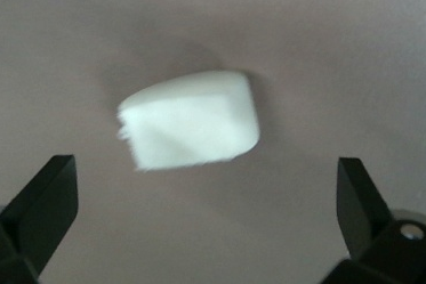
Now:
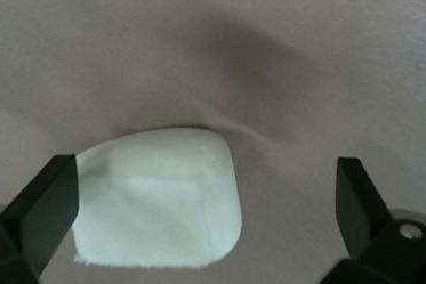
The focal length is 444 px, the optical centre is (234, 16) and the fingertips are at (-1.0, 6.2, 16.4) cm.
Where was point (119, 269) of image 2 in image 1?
[172, 169]
